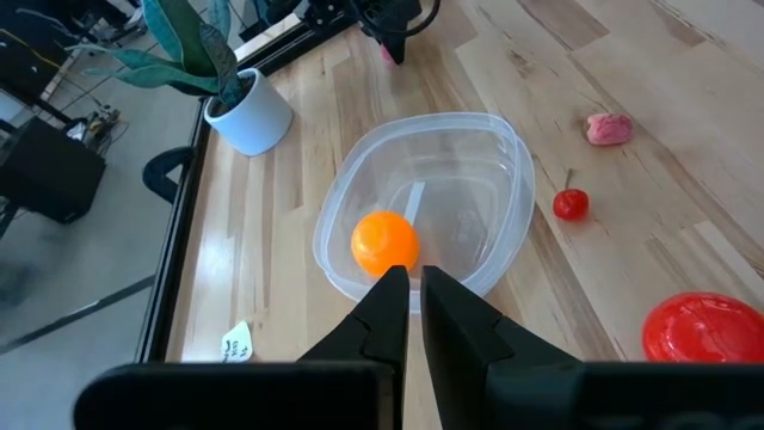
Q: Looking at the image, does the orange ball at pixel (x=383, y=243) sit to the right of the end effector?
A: no
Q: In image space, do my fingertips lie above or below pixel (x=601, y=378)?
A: above
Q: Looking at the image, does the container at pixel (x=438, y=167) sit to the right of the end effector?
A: yes
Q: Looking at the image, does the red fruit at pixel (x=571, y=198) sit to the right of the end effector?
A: yes
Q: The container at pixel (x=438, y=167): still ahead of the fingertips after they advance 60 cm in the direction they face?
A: no
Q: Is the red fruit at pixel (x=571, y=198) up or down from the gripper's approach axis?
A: down
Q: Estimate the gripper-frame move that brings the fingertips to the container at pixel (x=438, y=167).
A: right 0.039 m / down 0.024 m / forward 0.262 m
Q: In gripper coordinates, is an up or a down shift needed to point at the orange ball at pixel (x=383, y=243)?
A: down
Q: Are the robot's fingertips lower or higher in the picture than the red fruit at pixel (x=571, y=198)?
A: lower
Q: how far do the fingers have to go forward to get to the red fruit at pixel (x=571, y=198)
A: roughly 0.165 m
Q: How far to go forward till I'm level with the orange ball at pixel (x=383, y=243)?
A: roughly 0.175 m
